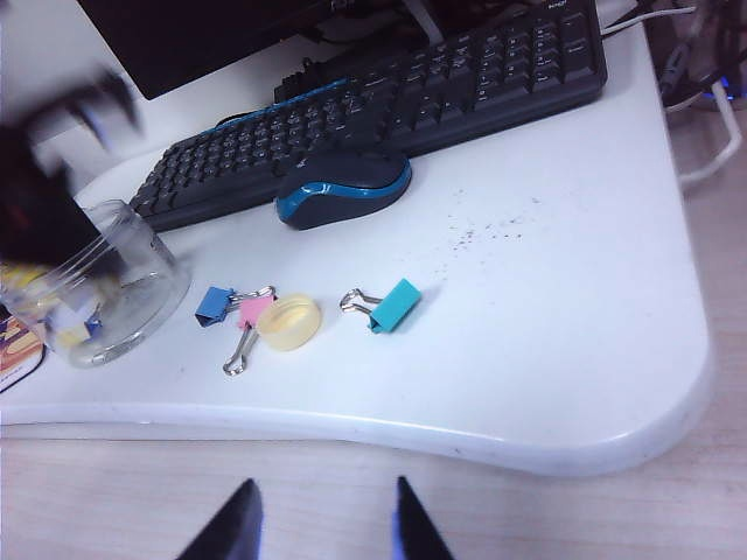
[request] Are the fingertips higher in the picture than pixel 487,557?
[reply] yes
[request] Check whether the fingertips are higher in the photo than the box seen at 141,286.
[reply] no
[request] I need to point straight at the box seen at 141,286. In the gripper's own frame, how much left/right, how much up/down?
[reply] left 16.5 cm, then down 12.0 cm
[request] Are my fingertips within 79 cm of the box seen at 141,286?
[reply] yes
